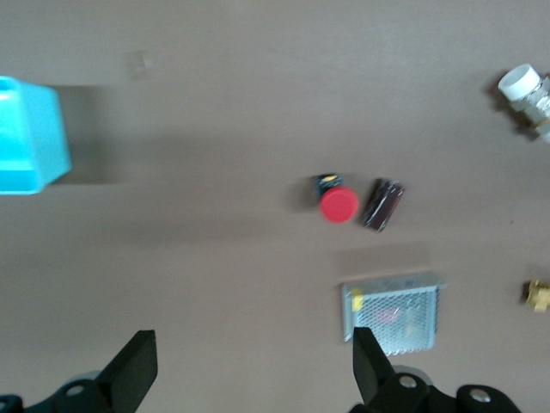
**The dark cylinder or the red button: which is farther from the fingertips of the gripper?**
dark cylinder

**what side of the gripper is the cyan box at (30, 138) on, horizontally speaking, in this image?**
left

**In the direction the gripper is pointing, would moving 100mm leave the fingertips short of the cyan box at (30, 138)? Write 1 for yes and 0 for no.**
1

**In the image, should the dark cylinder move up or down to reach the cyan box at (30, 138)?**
up

